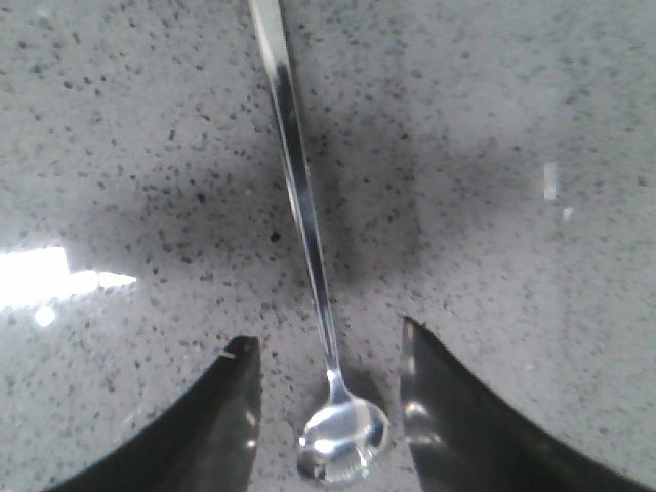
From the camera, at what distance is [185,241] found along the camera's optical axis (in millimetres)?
162

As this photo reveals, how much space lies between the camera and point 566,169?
193mm

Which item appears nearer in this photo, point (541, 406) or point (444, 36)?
point (444, 36)

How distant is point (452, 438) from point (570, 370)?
0.16 metres

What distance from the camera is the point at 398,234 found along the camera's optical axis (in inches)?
7.13

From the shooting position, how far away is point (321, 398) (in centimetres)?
18.7

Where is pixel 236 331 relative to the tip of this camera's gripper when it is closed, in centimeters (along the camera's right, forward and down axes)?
(-3.3, 5.7, 0.1)

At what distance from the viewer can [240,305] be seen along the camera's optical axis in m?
0.17

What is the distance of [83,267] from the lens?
0.16 meters

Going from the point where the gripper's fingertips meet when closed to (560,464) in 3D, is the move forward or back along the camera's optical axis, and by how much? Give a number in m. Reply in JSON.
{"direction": "back", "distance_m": 0.051}

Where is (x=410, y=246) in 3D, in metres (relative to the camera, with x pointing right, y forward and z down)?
(0.031, 0.183, 0.004)

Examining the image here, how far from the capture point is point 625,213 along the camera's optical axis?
204 mm

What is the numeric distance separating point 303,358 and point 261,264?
0.127 feet

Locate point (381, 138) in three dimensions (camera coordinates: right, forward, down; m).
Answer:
(0.019, 0.172, -0.033)

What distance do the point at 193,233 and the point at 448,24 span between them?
110 mm

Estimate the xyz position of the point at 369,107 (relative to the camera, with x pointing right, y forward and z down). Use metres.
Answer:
(0.015, 0.169, -0.043)

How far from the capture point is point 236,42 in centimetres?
15.4

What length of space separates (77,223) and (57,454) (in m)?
0.08

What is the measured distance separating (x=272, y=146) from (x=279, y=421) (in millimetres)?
99

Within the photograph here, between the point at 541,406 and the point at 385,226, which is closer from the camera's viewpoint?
the point at 385,226

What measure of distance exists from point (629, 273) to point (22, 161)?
0.741 ft

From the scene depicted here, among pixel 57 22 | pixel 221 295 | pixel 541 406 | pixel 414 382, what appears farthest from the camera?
pixel 541 406

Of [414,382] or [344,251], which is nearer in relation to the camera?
[414,382]

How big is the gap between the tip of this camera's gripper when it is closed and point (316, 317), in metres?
0.06

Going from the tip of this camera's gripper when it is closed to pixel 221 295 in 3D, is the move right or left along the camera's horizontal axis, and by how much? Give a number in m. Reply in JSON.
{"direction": "left", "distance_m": 0.038}

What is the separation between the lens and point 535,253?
197mm

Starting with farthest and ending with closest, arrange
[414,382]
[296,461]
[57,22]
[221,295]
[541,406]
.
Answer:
1. [541,406]
2. [296,461]
3. [221,295]
4. [57,22]
5. [414,382]
